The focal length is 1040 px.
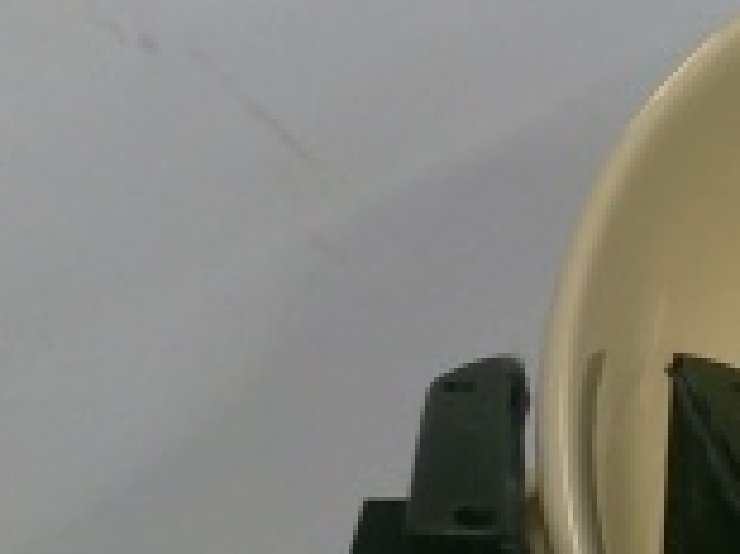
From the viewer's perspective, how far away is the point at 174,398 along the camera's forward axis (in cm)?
16.1

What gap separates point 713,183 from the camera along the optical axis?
98 mm

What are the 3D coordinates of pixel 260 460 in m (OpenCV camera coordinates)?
(-0.016, 0.027, 0.154)

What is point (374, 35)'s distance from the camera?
0.658ft

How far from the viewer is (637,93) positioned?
187 millimetres

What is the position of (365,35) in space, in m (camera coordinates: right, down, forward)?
(0.000, -0.044, 0.201)

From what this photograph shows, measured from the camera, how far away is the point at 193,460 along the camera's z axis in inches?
6.09

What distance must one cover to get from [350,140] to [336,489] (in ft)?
0.216

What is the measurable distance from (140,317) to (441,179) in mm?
55

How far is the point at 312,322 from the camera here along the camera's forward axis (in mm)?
166

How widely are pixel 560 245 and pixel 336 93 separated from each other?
52mm

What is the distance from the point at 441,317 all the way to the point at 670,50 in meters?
0.071

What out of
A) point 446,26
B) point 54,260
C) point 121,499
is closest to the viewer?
point 121,499

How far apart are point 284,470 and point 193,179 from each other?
0.058 m

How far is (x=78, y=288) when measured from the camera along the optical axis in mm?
175

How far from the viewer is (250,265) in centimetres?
17.4

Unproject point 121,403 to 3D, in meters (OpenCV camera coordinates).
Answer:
(-0.037, 0.020, 0.162)

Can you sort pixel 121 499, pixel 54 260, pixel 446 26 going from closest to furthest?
pixel 121 499 → pixel 54 260 → pixel 446 26

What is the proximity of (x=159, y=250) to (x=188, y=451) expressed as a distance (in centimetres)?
3.8

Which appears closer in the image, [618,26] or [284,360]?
[284,360]

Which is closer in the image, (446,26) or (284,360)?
(284,360)

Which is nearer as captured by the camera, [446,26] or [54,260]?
[54,260]

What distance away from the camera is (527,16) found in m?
0.200
